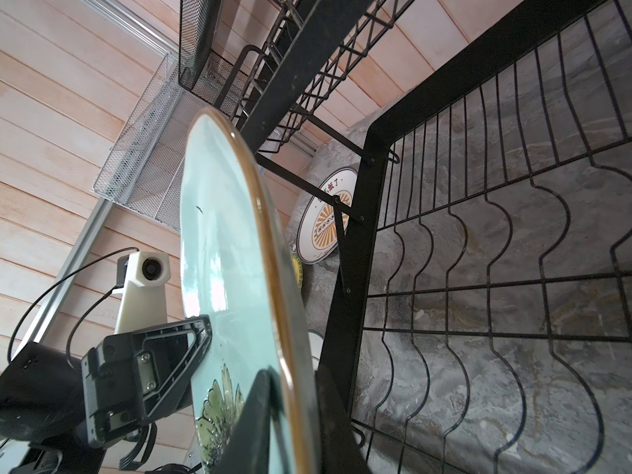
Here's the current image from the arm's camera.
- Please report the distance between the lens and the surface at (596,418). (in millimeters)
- 182 mm
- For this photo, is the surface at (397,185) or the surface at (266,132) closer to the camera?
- The surface at (266,132)
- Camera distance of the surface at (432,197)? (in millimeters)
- 357 mm
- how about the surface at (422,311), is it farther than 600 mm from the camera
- No
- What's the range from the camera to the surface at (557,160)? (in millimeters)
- 255 mm
